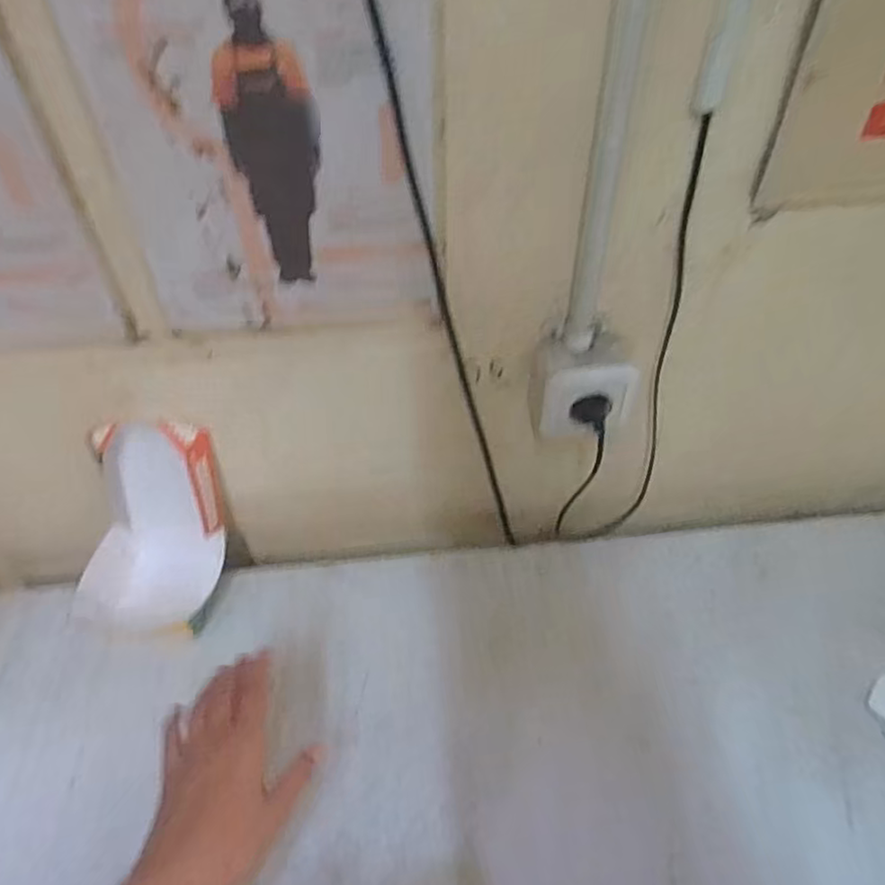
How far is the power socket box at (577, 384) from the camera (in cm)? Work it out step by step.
Endpoints: (533, 386), (638, 386)
True size ≈ 9.0 cm
Size in pixels = 638 - 533 = 105 px
Focal length ≈ 660 px
Distance from the camera = focal length × true size / size in pixels = 660 × 9.0 / 105 = 56.6 cm
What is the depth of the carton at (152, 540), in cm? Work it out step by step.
Endpoints: (152, 422), (152, 633)
True size ≈ 19.1 cm
Size in pixels = 633 - 422 = 211 px
Distance from the camera = focal length × true size / size in pixels = 660 × 19.1 / 211 = 59.7 cm
